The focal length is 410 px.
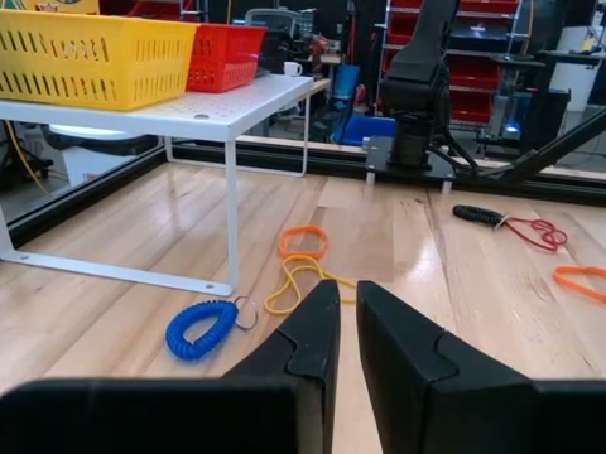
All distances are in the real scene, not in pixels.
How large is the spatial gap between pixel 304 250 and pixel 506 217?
0.841 ft

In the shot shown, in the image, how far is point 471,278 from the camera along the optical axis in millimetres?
367

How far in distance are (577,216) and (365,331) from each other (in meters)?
0.54

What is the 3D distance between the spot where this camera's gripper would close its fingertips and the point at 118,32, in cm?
22.6

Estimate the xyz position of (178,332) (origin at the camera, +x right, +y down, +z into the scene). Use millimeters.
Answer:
(-83, 70, 273)

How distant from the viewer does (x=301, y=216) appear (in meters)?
0.47

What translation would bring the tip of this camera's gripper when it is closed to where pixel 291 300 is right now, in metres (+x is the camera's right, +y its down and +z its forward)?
(-0.022, 0.039, 0.215)

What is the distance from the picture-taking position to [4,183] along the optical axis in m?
2.45

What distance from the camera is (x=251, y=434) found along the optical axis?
1.41 inches

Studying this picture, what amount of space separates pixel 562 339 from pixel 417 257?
5.51 inches

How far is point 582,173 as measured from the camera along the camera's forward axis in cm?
63.5

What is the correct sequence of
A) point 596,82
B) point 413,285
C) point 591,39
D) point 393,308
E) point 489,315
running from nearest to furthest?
point 393,308, point 489,315, point 413,285, point 591,39, point 596,82

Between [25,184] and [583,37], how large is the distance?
13.803ft

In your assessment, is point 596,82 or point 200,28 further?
point 596,82

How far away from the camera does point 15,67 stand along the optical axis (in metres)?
0.27

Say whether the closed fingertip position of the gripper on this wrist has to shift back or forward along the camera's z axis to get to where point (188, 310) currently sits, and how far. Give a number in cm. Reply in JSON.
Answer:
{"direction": "forward", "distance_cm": 18.4}

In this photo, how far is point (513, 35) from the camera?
3.29 metres

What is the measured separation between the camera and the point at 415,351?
2.62 inches

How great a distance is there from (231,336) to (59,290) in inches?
5.80

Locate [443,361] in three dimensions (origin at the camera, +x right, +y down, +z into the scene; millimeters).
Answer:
(22, 21, 63)

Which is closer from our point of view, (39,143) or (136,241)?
(136,241)

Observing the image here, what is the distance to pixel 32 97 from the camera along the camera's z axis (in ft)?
0.91

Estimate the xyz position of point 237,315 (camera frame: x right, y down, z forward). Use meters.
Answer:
(-0.048, 0.066, 0.304)

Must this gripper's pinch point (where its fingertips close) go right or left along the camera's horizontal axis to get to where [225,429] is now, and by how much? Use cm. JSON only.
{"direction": "left", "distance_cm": 1.9}

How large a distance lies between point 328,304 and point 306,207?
1.335 ft

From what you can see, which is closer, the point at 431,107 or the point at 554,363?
the point at 554,363

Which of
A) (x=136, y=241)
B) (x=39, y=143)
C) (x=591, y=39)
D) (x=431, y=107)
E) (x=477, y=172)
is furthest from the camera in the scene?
(x=591, y=39)
